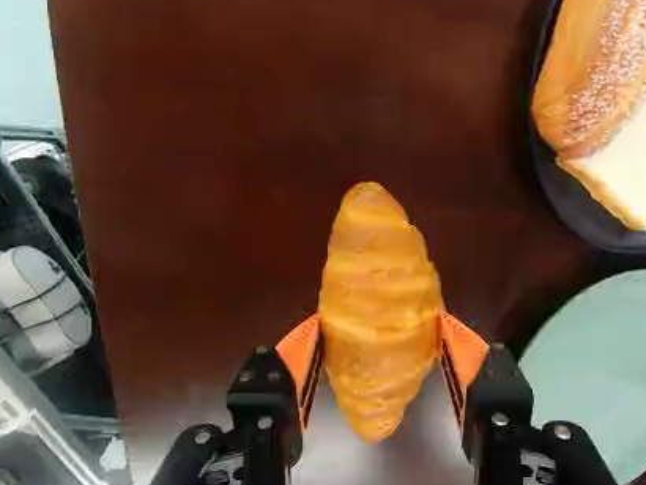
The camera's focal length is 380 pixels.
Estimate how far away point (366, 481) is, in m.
0.34
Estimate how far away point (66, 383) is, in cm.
57.3
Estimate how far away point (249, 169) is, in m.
0.24
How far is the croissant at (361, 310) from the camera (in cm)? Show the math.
True size ≈ 5.7 cm
Opposite edges: (318, 306), (437, 318)
Size in the image = √((437 - 318)² + (318 - 306)²) = 120 px
Depth = focal length × true size / size in the image = 380 × 5.7 / 120 = 18.1 cm
